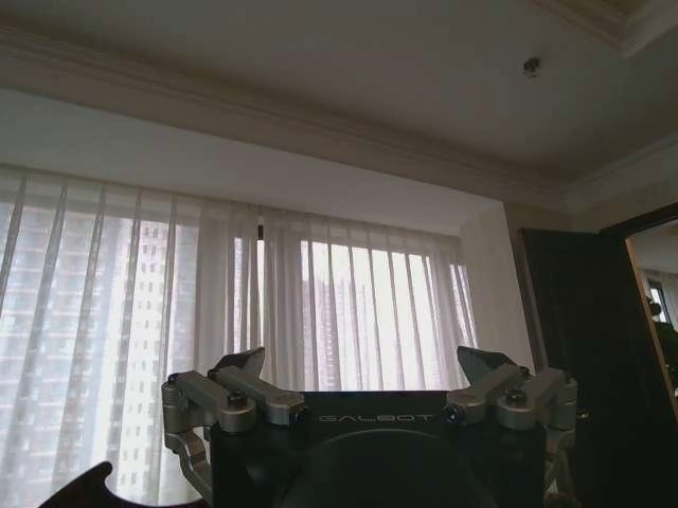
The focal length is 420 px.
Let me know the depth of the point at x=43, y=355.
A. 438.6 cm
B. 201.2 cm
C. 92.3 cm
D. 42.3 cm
B.
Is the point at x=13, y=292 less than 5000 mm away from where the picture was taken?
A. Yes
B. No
A.
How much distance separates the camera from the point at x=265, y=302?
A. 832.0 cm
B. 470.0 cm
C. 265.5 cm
C.
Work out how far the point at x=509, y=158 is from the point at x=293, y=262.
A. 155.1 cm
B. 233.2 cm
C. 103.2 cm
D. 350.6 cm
A.
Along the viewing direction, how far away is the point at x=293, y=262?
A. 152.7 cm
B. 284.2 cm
B.
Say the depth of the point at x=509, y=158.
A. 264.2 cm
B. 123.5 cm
A.
